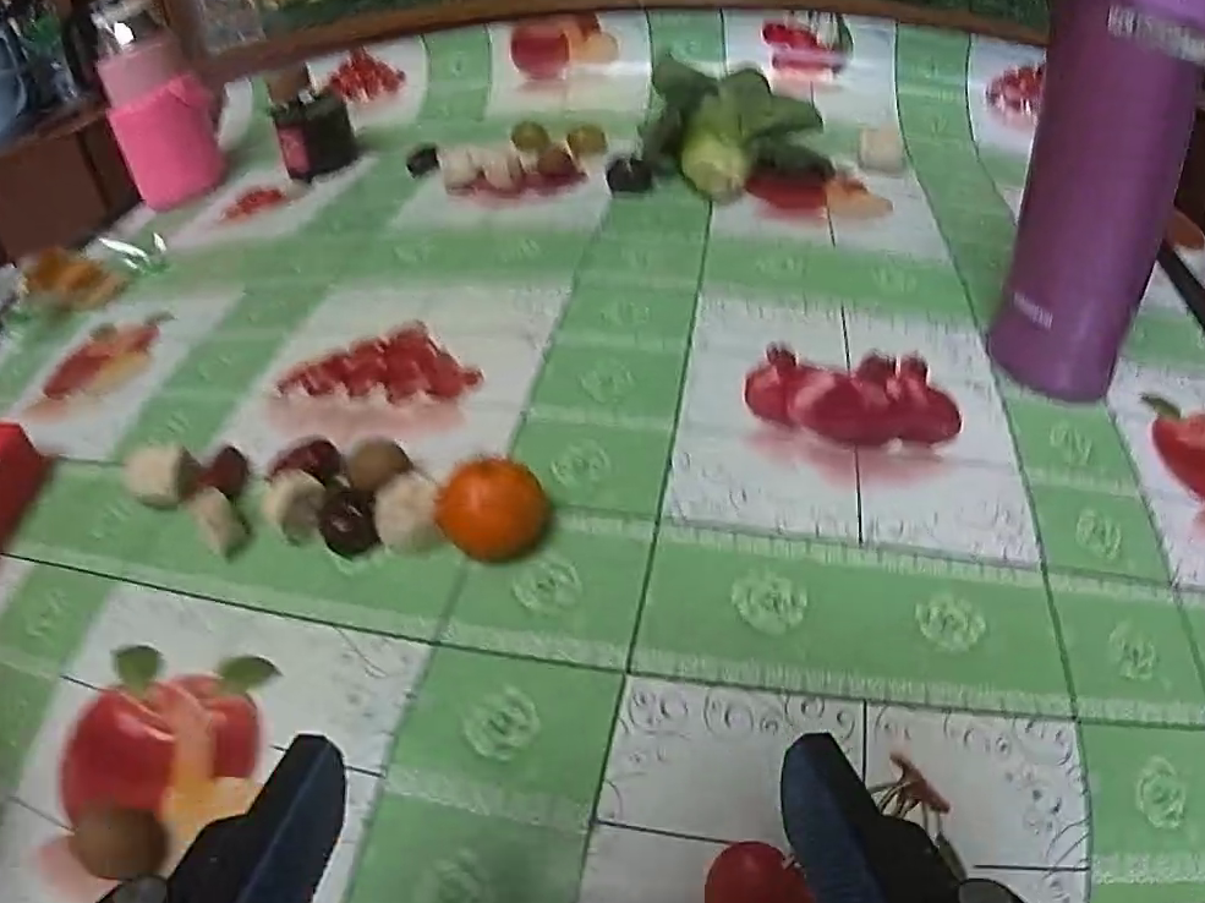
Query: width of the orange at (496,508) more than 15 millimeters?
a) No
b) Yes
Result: b)
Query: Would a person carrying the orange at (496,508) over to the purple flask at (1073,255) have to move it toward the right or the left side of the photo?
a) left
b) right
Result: b)
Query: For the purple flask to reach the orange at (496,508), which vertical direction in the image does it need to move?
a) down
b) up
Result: a)
